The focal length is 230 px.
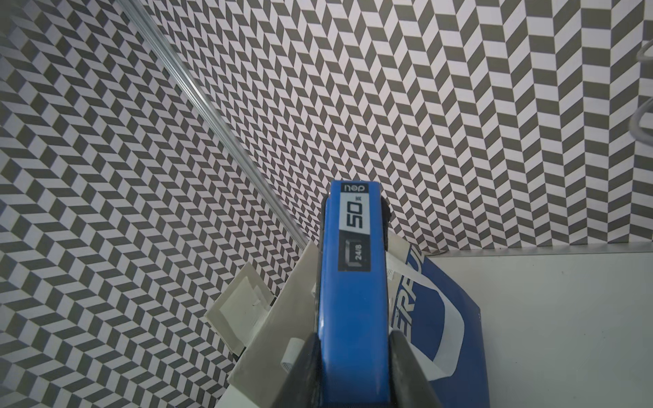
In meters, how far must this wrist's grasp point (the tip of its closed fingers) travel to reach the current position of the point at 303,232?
0.711

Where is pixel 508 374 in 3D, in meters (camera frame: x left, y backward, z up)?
(-0.241, -0.324, -0.218)

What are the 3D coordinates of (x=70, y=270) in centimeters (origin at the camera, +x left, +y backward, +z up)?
(50.4, -42.8, -10.4)

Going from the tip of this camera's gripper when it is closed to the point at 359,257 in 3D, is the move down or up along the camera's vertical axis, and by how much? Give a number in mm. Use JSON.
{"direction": "up", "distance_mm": 34}

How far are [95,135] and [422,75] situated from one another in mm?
649

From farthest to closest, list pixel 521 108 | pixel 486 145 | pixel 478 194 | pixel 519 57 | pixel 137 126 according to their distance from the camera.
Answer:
pixel 137 126, pixel 478 194, pixel 486 145, pixel 521 108, pixel 519 57

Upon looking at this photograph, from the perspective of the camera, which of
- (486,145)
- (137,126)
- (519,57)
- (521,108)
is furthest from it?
(137,126)

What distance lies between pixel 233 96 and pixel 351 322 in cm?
61.9

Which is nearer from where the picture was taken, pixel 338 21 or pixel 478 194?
pixel 338 21

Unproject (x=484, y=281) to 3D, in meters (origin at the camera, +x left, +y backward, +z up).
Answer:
(-0.288, -0.451, -0.130)

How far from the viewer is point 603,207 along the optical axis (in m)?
0.357

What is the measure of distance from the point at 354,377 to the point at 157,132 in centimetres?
69.3

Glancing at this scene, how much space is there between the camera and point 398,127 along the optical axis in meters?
0.428

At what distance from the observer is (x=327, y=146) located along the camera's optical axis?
0.525 meters

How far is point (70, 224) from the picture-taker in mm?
436

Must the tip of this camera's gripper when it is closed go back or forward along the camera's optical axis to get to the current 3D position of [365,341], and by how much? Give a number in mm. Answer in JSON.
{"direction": "back", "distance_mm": 21}

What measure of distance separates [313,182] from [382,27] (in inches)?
14.22

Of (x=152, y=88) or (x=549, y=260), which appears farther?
(x=152, y=88)

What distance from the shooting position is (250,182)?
0.726 meters

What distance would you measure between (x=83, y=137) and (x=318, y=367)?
665 millimetres

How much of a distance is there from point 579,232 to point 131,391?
36.95 inches

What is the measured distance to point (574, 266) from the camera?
0.393 metres

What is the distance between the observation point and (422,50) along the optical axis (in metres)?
0.340

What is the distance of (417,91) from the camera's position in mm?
378

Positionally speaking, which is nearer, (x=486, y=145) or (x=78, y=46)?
(x=486, y=145)

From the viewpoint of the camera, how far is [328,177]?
584mm

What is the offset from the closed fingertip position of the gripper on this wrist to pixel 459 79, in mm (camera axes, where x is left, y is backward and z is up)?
(-177, -248, 236)
